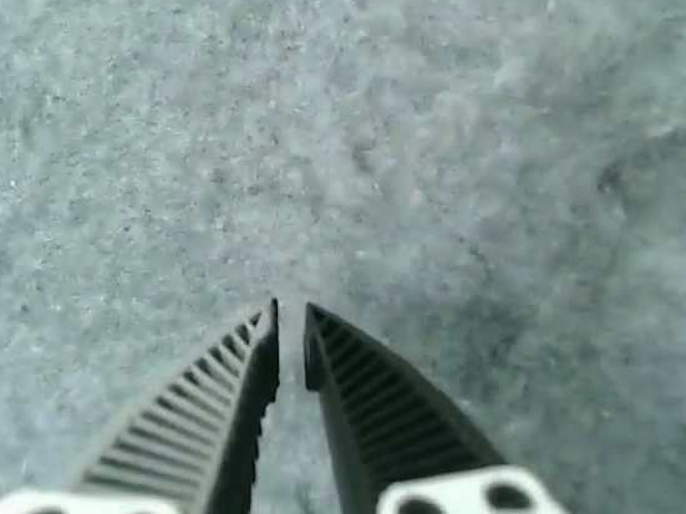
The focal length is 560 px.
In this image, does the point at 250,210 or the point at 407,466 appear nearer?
the point at 407,466

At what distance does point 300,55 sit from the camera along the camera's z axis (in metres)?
0.178

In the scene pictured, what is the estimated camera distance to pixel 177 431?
92 mm

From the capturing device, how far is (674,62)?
0.526ft

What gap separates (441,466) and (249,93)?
13.3cm

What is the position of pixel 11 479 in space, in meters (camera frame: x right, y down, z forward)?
(-0.095, 0.064, 0.162)

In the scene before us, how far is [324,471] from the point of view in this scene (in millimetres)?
149

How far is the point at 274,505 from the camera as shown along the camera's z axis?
14.8 cm

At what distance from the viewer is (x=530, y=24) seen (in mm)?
168

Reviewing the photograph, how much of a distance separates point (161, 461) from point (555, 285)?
0.111 metres

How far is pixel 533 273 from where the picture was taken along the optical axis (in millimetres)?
154

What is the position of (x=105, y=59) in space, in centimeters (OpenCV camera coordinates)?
(-8.0, -6.7, 18.9)

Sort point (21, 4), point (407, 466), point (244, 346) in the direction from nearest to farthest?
1. point (407, 466)
2. point (244, 346)
3. point (21, 4)

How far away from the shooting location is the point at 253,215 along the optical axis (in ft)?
0.556

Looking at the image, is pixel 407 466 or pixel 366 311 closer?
pixel 407 466

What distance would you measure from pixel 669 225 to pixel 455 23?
85 mm

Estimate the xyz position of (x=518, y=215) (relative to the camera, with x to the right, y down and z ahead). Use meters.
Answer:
(0.049, -0.012, 0.158)

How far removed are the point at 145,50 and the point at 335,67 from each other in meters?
0.066

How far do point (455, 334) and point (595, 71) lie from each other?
0.285ft

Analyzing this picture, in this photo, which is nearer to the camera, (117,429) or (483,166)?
(117,429)

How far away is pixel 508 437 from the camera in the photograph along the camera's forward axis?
5.72 inches

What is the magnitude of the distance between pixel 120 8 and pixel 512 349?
169 mm

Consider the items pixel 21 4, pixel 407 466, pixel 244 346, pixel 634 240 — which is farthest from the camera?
pixel 21 4
